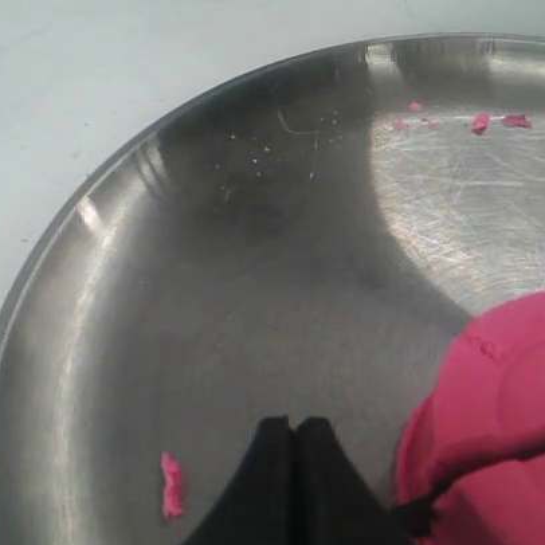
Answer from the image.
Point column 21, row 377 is 0.0 inches above the table.
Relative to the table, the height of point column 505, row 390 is 1.1 inches.
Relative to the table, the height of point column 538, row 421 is 1.2 inches.
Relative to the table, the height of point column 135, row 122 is 0.0 inches.
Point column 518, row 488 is 1.1 inches above the table.
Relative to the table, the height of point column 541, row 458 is 1.2 inches.
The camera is 5.3 inches above the table.
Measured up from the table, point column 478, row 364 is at 1.1 inches.
